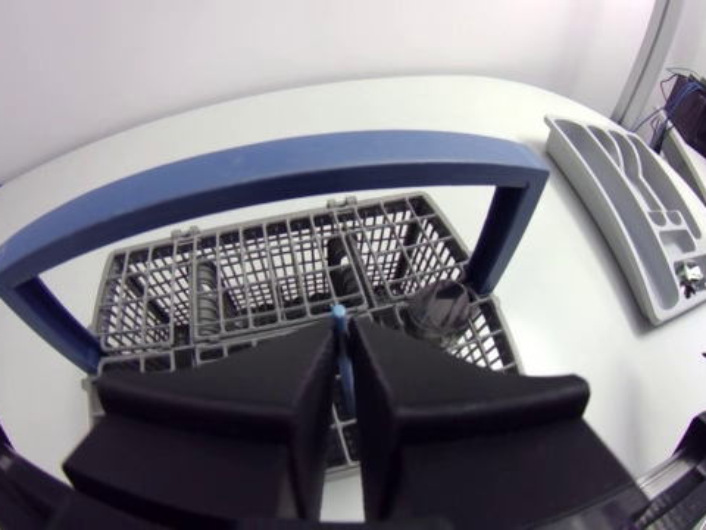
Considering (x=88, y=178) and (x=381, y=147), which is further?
(x=88, y=178)

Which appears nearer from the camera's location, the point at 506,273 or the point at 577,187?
the point at 506,273

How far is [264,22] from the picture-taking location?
42.2cm

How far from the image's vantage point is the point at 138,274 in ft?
0.558

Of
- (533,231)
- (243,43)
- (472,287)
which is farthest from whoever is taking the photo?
(243,43)

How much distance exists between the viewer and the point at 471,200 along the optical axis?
0.386 metres

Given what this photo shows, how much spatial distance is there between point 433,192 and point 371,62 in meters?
0.345

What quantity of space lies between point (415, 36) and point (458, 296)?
595 mm

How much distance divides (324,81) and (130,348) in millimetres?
574

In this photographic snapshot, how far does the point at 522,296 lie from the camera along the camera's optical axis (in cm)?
31.2

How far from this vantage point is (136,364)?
0.140m

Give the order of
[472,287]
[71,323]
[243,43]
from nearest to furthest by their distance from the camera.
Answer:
[71,323]
[472,287]
[243,43]

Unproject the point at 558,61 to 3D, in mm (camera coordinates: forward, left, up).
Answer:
(672, -584, 554)

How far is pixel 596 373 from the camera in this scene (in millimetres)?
261

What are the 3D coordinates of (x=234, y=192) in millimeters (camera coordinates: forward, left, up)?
(74, 28, 17)

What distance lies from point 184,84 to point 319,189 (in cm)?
54.8

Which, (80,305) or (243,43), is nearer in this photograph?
(80,305)

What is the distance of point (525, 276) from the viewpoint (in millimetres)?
326

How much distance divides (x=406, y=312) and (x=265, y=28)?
516 millimetres

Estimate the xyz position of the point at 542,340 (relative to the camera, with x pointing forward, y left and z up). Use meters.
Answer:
(0.283, -0.184, -0.077)

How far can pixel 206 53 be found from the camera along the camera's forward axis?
42.8 centimetres

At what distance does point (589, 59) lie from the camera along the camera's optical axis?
2.250 feet

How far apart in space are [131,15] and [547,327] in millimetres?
692
